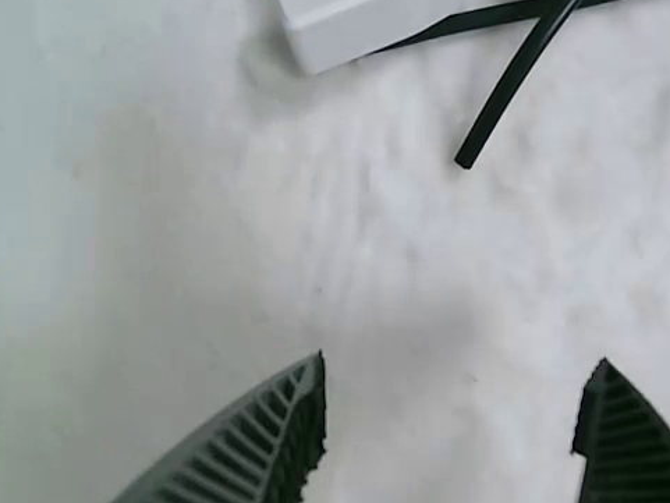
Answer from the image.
Operator: Need depth of pixel x=230, y=258 from the camera. (Unit: cm)
Robot: 16.5 cm, roughly.
Operator: I want to know how far pixel x=120, y=326 is from the camera. (Unit: cm)
Robot: Looks like 17.0 cm.
Operator: In this picture, how far from the camera is pixel x=573, y=176 in cm?
Robot: Its depth is about 14.7 cm.
Operator: What depth does the camera see pixel x=206, y=238 at in cm?
Robot: That's 16.7 cm.
Operator: What's the camera's distance to pixel x=351, y=105 in cm?
Robot: I'd say 16.0 cm.
Operator: How far is pixel x=163, y=399 from me, looking through this camera in cm?
Robot: It's about 16.6 cm away.
